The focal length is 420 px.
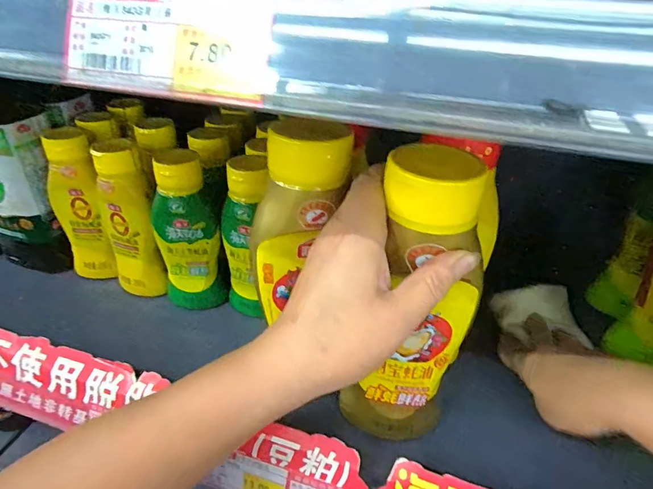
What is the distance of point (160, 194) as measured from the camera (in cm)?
36.9

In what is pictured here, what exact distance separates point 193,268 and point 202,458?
0.715 feet

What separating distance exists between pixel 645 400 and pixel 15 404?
1.569 feet

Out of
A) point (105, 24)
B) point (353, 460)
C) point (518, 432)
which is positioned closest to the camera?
point (105, 24)

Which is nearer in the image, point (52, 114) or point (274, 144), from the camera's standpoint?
point (274, 144)

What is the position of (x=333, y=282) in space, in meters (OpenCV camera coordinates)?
(0.003, 0.019, 0.205)

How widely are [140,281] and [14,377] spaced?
132 mm

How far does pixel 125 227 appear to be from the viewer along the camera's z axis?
0.40m

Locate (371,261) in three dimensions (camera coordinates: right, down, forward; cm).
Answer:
(2.2, 0.8, 20.3)

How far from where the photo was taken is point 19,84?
1.273ft

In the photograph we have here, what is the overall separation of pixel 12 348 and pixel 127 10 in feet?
1.10

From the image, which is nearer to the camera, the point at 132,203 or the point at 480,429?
the point at 480,429

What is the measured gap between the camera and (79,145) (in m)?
0.39

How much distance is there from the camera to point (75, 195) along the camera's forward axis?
0.41m

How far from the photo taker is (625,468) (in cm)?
28.4

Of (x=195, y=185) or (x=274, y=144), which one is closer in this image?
(x=274, y=144)

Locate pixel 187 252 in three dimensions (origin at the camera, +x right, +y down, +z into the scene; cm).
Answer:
(-13.1, 0.8, 39.9)

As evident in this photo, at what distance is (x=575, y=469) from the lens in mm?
299

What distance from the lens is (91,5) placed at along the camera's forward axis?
0.15 meters

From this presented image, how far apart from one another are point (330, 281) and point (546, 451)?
0.23 meters

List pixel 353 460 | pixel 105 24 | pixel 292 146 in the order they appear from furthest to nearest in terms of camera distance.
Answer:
1. pixel 353 460
2. pixel 292 146
3. pixel 105 24

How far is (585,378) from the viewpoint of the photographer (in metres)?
0.27

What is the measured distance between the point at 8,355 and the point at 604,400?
45.6 cm
